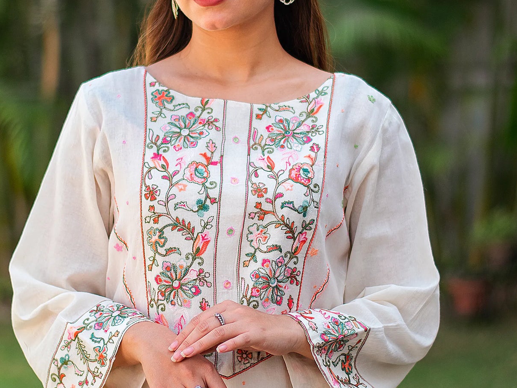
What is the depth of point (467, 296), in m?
5.281
